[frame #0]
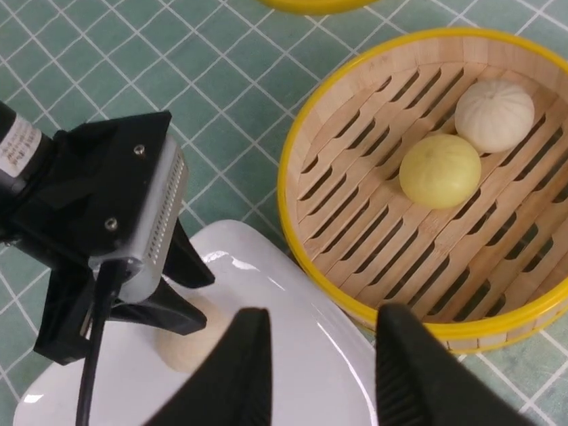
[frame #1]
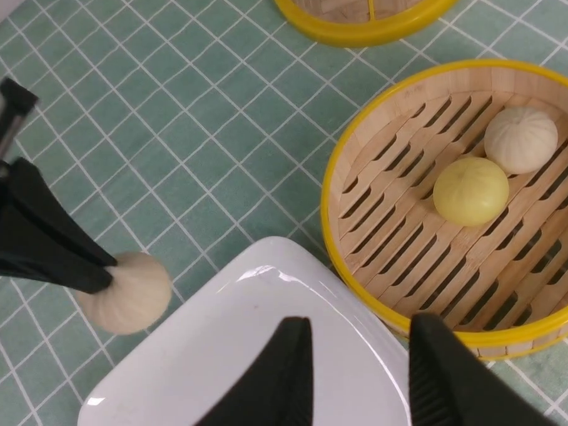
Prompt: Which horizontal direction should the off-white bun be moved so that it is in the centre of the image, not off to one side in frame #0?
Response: left

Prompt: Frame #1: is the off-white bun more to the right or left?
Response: right

